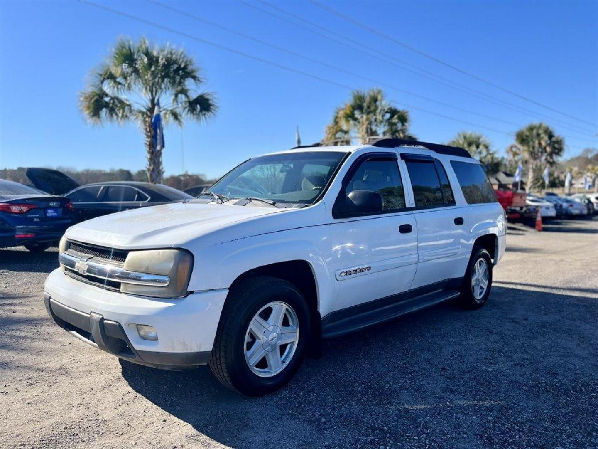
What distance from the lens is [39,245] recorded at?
9.30 m

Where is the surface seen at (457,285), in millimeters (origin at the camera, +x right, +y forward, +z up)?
(1883, 5332, -723)

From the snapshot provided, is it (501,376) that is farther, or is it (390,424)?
(501,376)

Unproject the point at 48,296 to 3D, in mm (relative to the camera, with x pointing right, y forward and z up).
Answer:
(-1940, 3473, -555)

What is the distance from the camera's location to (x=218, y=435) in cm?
280

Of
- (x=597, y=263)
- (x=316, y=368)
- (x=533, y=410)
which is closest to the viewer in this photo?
(x=533, y=410)

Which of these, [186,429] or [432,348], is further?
[432,348]

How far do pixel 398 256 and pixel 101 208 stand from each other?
770 centimetres

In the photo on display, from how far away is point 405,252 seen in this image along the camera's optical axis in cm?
433

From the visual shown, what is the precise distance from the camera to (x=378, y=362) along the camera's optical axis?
395 centimetres

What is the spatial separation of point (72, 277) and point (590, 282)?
25.7 feet

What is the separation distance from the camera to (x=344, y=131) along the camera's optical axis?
21922mm

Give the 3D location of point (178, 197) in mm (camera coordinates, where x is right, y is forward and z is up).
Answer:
(-2619, 9773, 584)

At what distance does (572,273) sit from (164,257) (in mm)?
8206

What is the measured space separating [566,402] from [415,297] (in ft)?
5.47

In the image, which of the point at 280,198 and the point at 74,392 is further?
the point at 280,198

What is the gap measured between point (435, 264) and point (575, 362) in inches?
59.9

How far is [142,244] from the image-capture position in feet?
9.73

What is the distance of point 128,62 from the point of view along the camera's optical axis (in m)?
15.5

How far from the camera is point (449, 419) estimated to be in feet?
9.92

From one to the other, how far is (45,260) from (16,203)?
1222 millimetres

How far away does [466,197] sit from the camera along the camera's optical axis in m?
5.50

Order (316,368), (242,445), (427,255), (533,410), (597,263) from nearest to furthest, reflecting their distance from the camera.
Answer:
(242,445), (533,410), (316,368), (427,255), (597,263)
